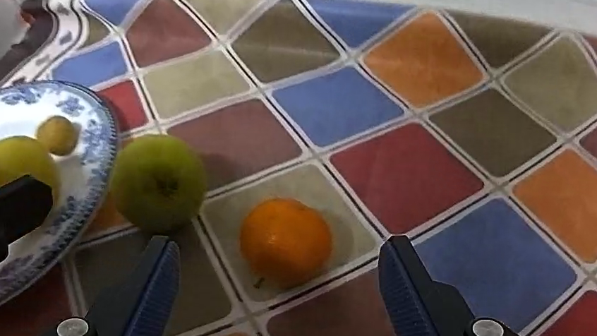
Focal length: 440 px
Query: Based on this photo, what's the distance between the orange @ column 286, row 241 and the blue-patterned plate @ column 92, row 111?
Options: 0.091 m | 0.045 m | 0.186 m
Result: 0.186 m
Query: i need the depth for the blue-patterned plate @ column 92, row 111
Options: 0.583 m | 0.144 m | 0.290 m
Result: 0.290 m
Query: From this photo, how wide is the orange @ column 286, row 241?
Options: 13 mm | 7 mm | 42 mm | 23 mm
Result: 42 mm
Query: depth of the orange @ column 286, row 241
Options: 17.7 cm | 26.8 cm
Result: 17.7 cm
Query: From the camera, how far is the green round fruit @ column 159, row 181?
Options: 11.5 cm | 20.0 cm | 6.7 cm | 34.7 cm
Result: 20.0 cm
